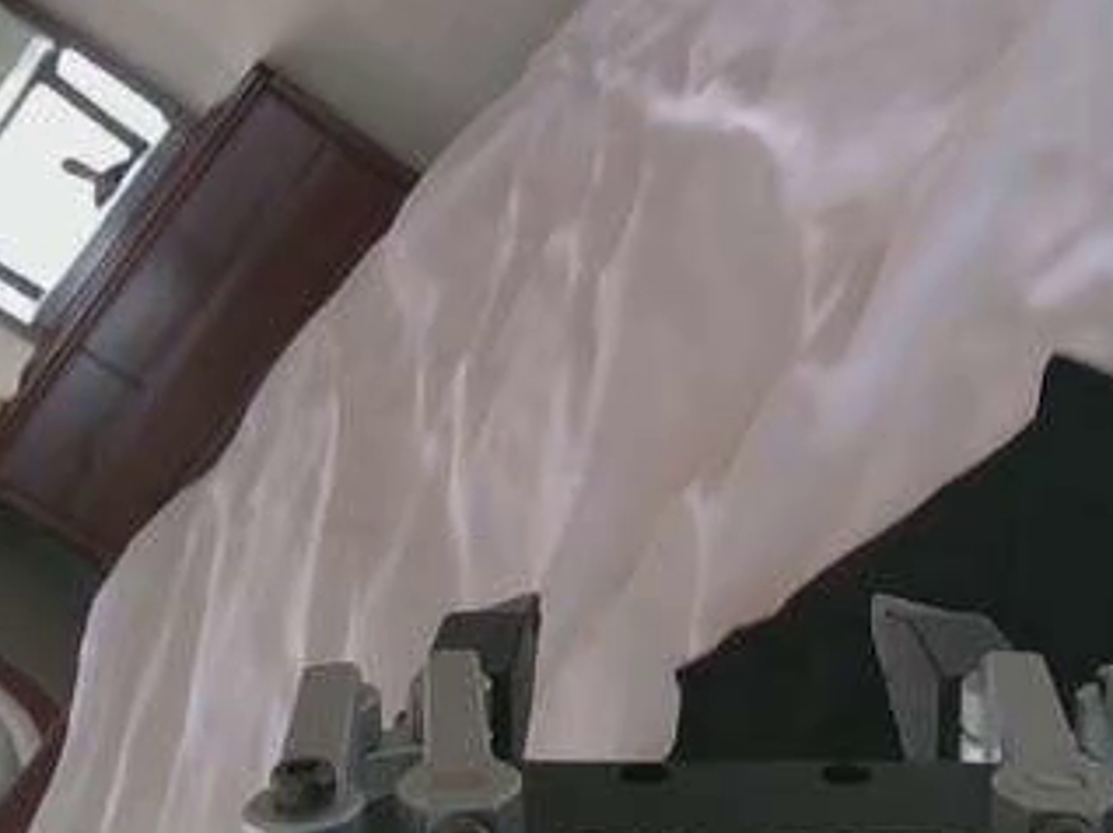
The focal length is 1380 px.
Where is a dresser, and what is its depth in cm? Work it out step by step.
Position in the image: (253, 222)
Edges: (30, 516), (330, 116)
Size in the image = √((330 − 30)² + (516 − 116)²) = 500 px
Physical size ≈ 112.8 cm
Depth = focal length × physical size ÷ size in the image = 1380 × 112.8 ÷ 500 = 311.3 cm
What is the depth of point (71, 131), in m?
3.338
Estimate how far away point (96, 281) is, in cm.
300.8
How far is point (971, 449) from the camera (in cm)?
42.5
